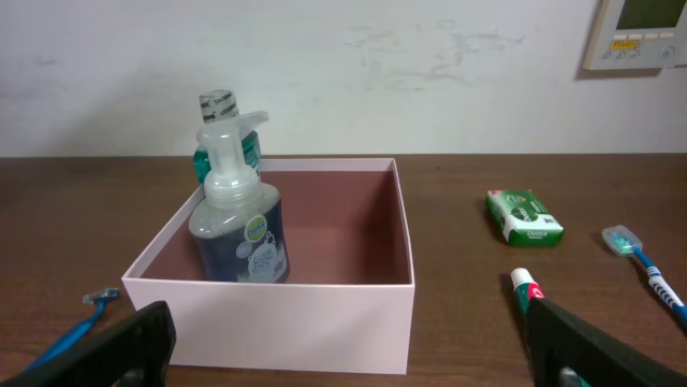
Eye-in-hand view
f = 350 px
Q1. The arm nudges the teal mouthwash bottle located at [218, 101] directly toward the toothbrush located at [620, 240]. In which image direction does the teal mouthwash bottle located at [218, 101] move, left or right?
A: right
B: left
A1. A

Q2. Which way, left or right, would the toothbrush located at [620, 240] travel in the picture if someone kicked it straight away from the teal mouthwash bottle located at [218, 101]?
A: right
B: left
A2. A

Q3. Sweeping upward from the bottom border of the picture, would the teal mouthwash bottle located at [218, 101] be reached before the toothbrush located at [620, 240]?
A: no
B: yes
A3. A

